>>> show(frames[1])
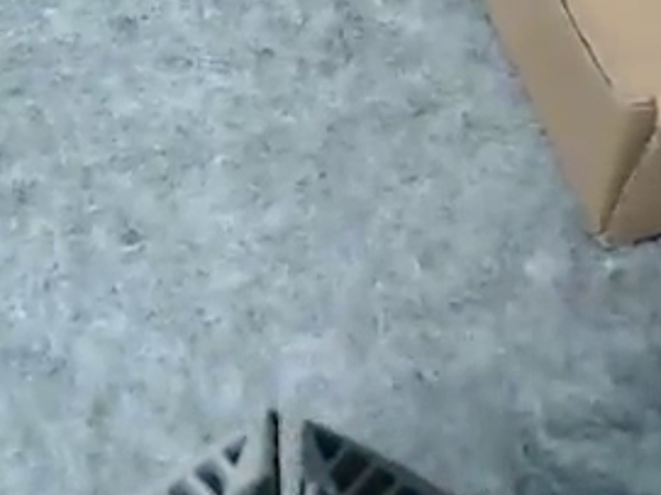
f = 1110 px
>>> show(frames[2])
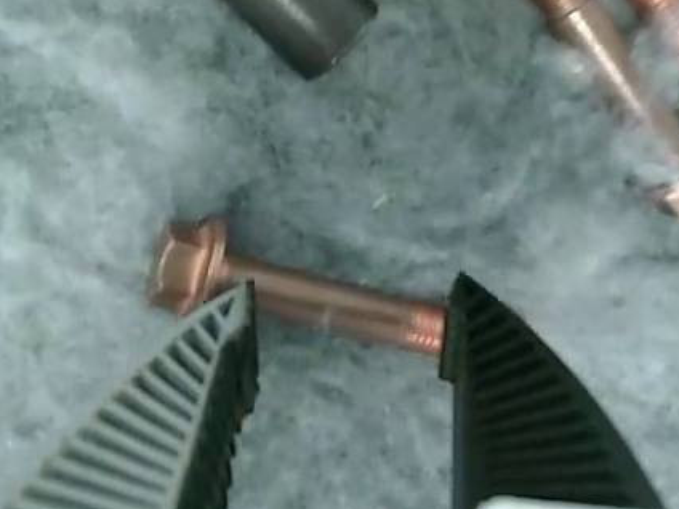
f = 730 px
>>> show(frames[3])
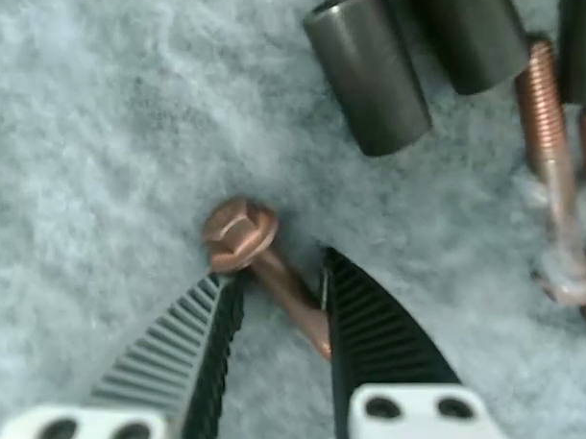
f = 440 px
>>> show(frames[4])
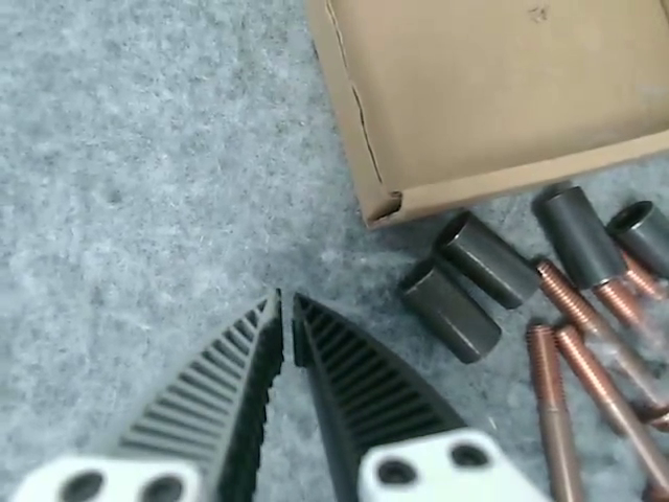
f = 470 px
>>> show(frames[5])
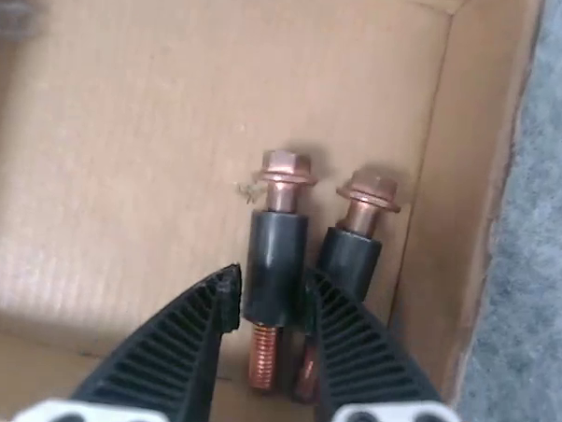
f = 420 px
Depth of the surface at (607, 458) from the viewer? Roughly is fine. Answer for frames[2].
roughly 4 inches
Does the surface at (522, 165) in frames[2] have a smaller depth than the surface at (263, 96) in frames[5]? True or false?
true
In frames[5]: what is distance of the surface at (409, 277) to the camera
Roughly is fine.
roughly 6 inches
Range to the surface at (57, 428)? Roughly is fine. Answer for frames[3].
roughly 3 inches
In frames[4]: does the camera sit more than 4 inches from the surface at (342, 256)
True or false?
true
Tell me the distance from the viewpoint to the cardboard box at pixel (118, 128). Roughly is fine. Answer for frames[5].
roughly 6 inches
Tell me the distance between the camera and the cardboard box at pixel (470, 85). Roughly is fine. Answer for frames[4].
roughly 7 inches
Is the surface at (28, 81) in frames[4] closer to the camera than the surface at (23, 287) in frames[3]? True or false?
false
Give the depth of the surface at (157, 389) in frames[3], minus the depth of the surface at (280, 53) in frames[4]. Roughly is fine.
-3 inches
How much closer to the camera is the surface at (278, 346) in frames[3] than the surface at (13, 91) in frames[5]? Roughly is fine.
1 inch
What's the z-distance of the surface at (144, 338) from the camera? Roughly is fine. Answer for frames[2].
roughly 5 inches
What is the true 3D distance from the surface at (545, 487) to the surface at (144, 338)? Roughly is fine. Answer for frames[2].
roughly 3 inches
